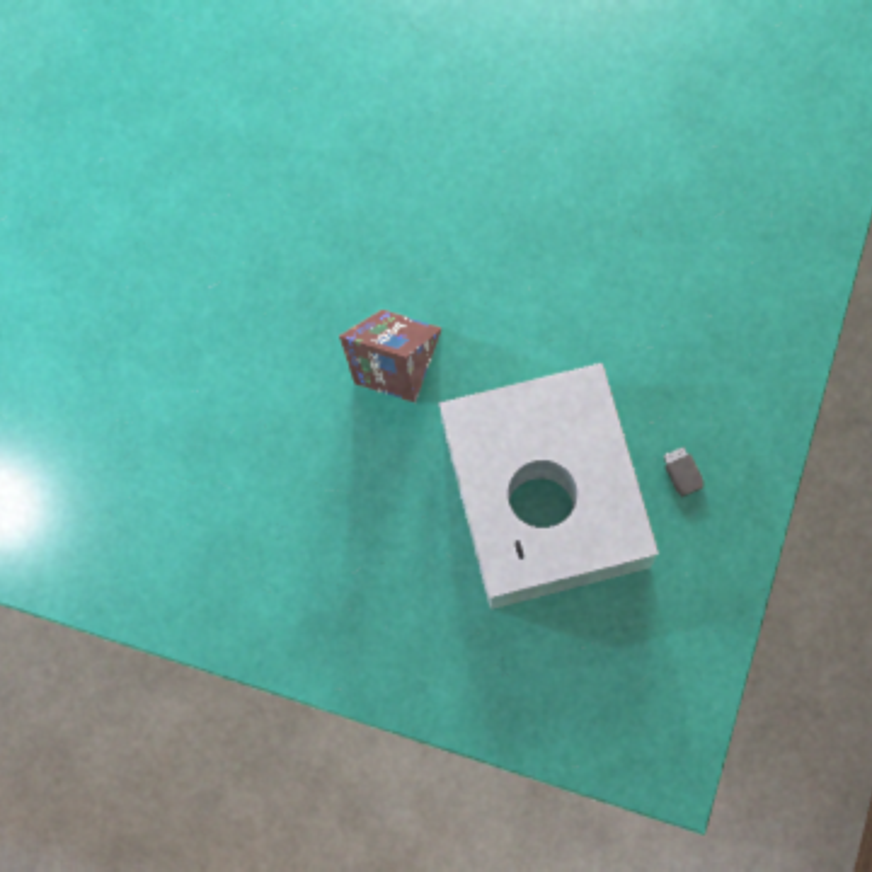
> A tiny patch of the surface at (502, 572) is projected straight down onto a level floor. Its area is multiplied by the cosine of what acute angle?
approx. 0°
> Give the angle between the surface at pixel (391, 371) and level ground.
approx. 90°
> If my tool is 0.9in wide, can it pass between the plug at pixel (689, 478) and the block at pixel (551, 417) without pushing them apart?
yes
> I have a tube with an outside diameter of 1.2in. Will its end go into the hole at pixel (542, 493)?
yes
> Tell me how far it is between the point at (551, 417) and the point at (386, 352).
approx. 5.5in
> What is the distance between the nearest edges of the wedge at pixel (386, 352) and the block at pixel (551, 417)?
approx. 1.1in
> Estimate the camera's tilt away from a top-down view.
approx. 16°
